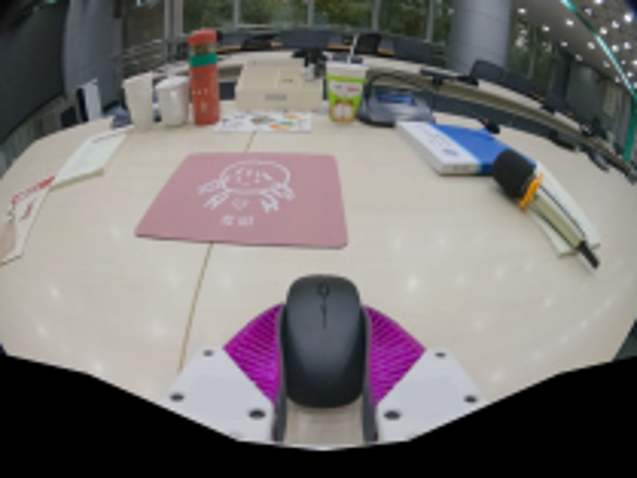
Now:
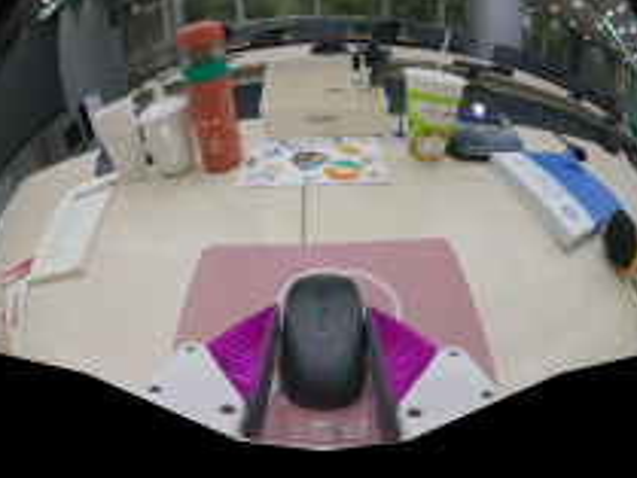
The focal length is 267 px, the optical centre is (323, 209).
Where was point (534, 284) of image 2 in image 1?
[395, 183]
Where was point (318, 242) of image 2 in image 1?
[254, 151]
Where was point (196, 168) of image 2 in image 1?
[188, 123]
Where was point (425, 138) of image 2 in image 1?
[336, 106]
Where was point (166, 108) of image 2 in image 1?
[173, 81]
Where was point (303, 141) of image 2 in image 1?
[261, 111]
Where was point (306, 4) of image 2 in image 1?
[301, 12]
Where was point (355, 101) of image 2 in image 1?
[300, 87]
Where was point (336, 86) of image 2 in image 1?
[290, 77]
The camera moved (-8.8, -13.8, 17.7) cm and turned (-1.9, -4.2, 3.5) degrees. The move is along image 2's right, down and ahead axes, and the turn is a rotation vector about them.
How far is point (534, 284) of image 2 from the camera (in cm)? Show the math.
Match in image 1: (395, 183)
Lens distortion: too large to triangulate
Estimated depth ~ 20.2 cm
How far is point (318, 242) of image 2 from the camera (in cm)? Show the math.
Match in image 1: (254, 151)
Lens distortion: small
With the camera's turn undone = (254, 151) rotated by (1.9, 4.2, -3.5) degrees = (270, 146)
Shift in y = 146 - 242 = -96 px
Pixels from centre = 146 - 209 = -63 px
Depth = (focal length * move down - pixels from centre * move ahead) / shift = (267 * (-13.8) - (-63) * 17.7) / (-96) = (-3684.6 - (-1115.1)) / (-96) = -2569.5 / (-96) = 26.8 cm
